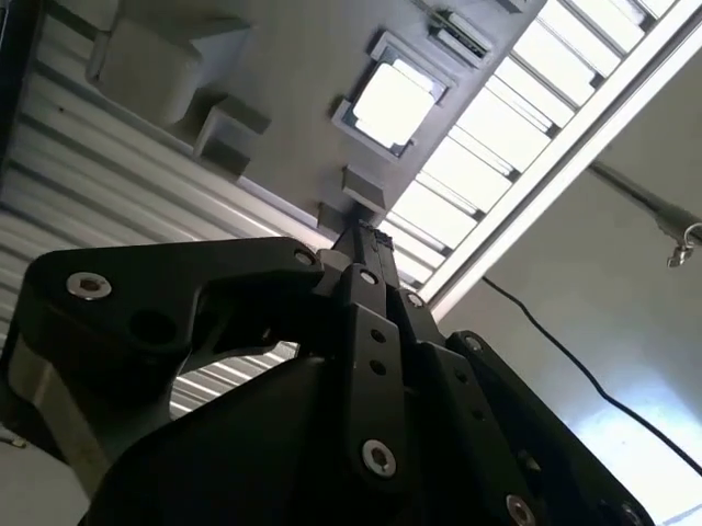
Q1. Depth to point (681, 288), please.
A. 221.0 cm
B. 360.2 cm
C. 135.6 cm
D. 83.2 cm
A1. C.

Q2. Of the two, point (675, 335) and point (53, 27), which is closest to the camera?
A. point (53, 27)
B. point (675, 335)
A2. A.

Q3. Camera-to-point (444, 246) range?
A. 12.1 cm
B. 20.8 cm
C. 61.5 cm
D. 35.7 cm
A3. D.

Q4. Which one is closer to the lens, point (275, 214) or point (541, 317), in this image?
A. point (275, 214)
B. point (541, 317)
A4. A.

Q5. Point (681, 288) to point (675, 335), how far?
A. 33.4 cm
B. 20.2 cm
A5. B.

